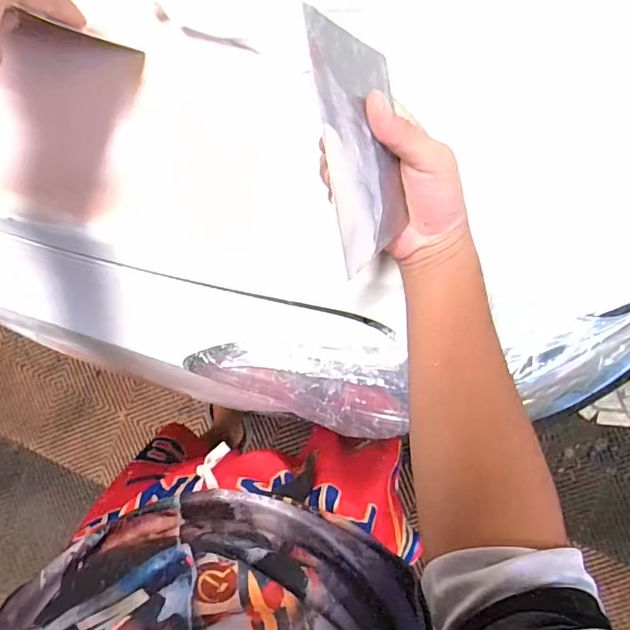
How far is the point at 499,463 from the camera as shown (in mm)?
307

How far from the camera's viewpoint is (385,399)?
1.584ft

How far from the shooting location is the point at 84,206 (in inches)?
14.78

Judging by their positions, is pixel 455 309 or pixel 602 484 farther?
pixel 602 484

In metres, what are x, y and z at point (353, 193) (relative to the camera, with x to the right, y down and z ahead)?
(0.024, -0.073, 0.294)

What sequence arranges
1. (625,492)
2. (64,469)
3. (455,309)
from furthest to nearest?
(64,469)
(625,492)
(455,309)

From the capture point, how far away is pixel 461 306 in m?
0.357

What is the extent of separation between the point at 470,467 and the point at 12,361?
56.43 inches

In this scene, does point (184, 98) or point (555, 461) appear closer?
point (184, 98)

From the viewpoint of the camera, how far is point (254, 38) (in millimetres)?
346

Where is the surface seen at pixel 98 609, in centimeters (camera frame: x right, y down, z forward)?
(-13.0, 17.6, 28.5)

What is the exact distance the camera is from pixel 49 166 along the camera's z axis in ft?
1.194

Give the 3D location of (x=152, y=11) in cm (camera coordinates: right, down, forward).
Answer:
(-11.6, -21.6, 34.7)

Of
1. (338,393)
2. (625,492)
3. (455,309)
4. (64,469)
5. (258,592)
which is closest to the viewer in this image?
(258,592)

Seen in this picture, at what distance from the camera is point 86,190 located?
1.224ft

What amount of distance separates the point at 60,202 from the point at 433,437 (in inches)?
12.92

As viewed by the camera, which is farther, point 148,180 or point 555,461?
point 555,461

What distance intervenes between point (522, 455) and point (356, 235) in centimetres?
17.3

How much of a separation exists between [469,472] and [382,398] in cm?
17.3

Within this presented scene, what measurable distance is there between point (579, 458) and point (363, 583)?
110.0 centimetres

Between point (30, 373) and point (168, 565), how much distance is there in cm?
128.2

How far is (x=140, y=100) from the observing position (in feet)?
1.186

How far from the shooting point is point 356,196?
0.297 meters
